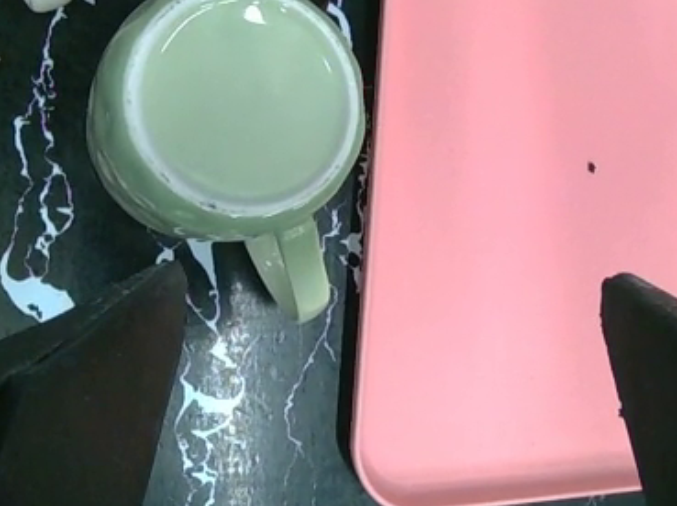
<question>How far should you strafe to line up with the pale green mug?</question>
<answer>left by 5.2 cm</answer>
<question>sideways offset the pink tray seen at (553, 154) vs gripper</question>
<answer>right by 7.6 cm</answer>
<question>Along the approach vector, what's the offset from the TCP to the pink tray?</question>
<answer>17.0 cm</answer>
